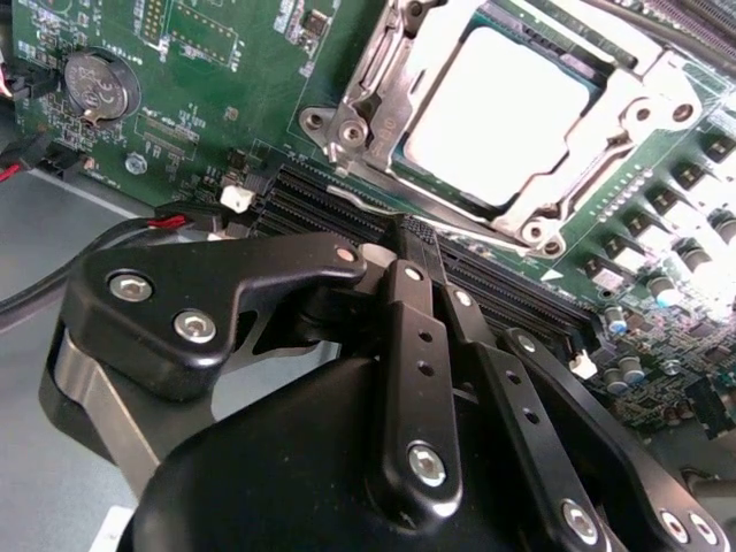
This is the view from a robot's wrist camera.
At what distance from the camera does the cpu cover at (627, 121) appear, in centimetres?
12.8
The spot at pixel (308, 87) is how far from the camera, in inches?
5.5
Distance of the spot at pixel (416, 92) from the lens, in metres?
0.130
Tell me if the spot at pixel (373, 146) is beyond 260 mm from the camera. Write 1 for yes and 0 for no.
0
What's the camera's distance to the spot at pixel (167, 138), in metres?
0.158
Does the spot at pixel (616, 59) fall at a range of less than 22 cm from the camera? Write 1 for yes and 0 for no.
1
